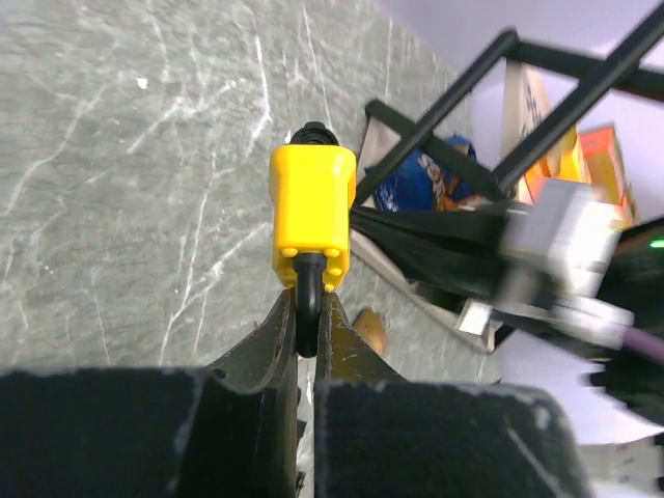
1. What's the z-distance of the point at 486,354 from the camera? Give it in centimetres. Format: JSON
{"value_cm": 85.6}
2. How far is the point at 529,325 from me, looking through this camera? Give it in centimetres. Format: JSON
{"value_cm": 25.9}
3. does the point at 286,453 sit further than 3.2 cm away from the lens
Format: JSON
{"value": true}
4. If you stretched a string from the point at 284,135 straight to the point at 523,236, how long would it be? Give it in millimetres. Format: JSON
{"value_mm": 365}
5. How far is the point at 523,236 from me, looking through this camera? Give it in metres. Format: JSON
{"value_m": 0.176}
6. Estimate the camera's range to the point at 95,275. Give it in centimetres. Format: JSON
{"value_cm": 31.4}
